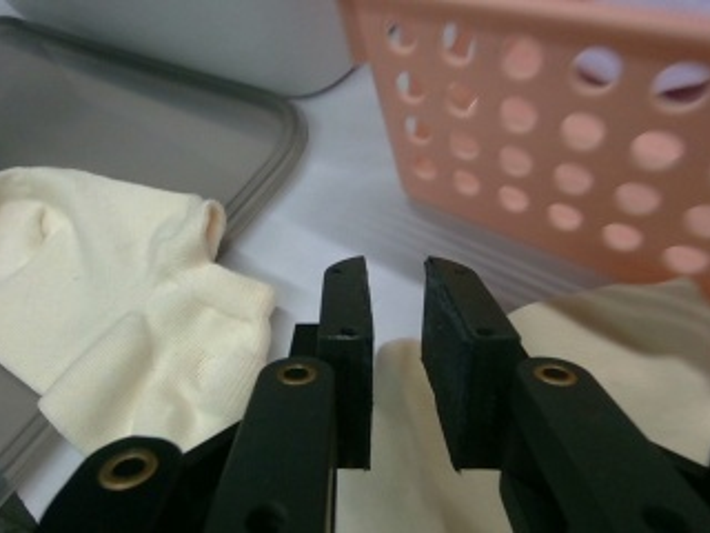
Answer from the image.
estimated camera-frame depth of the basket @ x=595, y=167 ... 11.1 cm
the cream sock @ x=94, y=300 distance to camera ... 16.5 cm
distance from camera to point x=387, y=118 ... 14.3 cm
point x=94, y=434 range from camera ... 13.7 cm
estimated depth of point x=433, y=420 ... 10.4 cm
